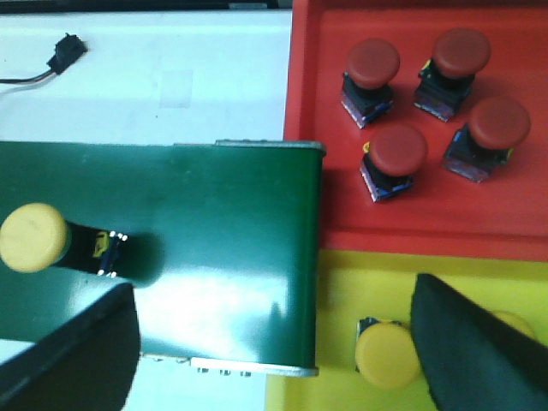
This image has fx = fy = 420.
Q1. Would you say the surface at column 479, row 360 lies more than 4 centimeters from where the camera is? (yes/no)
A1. Yes

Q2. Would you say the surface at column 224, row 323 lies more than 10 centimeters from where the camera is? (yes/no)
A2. Yes

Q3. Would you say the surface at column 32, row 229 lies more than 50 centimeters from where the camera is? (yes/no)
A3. No

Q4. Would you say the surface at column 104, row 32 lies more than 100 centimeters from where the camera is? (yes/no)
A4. No

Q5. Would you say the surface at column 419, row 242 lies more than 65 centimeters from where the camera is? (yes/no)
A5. No

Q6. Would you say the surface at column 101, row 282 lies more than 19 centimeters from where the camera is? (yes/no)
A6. Yes

